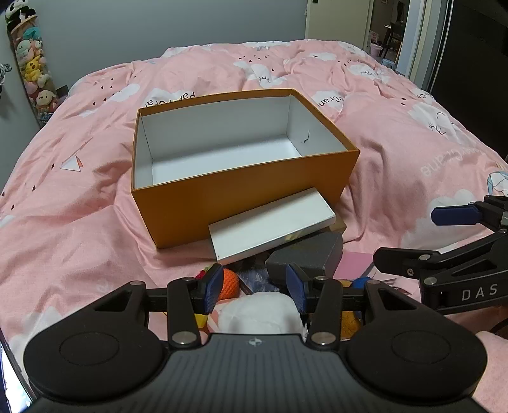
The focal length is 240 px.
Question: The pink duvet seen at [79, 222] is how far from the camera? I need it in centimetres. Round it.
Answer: From the lens, the pink duvet seen at [79, 222] is about 25 centimetres away.

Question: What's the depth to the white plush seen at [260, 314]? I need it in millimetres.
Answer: From the lens, the white plush seen at [260, 314] is about 200 millimetres away.

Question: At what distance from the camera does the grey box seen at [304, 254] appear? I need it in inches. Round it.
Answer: Measured from the camera, the grey box seen at [304, 254] is 10 inches away.

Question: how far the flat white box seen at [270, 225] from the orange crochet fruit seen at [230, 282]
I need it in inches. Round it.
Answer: The 3D distance between the flat white box seen at [270, 225] and the orange crochet fruit seen at [230, 282] comes to 3 inches.

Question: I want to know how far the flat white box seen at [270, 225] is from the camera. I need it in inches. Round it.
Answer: The flat white box seen at [270, 225] sits 11 inches from the camera.

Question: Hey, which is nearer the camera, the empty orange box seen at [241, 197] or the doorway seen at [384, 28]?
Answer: Of the empty orange box seen at [241, 197] and the doorway seen at [384, 28], the lower depth value goes to the empty orange box.

